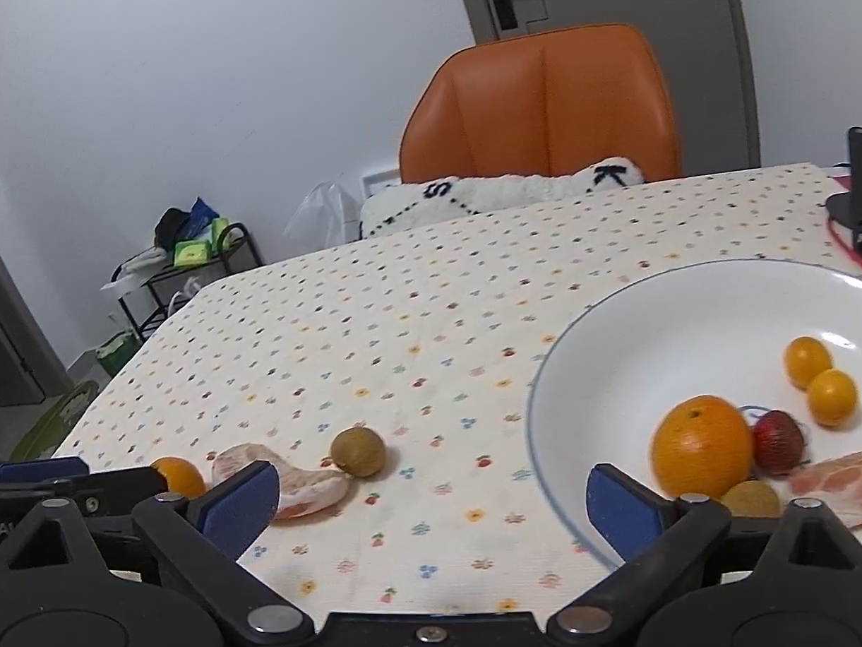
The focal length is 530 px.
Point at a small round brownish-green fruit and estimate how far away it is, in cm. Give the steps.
Location: (358, 450)
Opposite edges: (357, 426), (357, 477)
Apparent span = 477 - 426 = 51 px
Real span ≈ 2.5 cm
Distance from the camera = focal length · real span / apparent span = 530 · 2.5 / 51 = 26.0 cm
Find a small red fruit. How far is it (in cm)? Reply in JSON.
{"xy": [778, 441], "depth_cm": 16.8}
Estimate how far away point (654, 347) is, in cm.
24.9
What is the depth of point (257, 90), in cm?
160.9
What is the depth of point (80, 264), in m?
2.12
